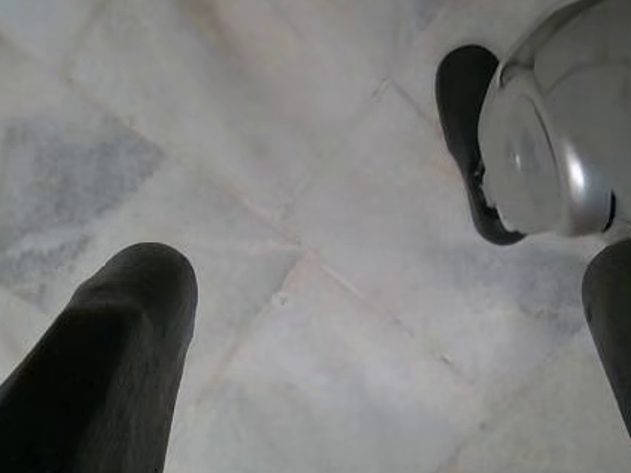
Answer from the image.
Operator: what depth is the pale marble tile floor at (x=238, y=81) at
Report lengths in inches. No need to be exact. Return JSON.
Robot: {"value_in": 23}
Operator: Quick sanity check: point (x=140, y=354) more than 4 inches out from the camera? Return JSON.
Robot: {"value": false}
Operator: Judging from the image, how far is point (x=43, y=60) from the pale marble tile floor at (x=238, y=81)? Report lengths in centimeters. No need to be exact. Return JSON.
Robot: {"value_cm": 20}
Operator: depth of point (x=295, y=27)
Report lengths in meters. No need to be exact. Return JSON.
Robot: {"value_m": 0.57}
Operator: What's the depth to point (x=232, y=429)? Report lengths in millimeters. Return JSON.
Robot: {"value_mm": 676}
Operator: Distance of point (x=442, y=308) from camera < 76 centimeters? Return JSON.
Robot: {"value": true}
